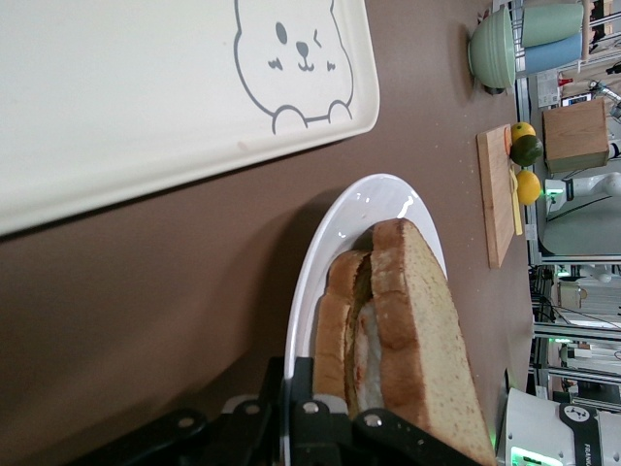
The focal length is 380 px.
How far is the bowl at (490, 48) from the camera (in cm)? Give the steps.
True size ≈ 7.1 cm
Edge pixels: (468, 48), (513, 48)
Apparent size = 513 - 468 = 45 px
Distance = focal length * true size / apparent size = 380 * 7.1 / 45 = 60.0 cm
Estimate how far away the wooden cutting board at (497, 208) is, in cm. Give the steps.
True size ≈ 24.6 cm
Edge pixels: (493, 129), (501, 264)
Apparent size = sqrt((501 - 493)^2 + (264 - 129)^2) = 135 px
Distance = focal length * true size / apparent size = 380 * 24.6 / 135 = 69.2 cm
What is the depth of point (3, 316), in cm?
9.5
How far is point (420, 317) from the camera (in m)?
0.179
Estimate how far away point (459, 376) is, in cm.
19.0
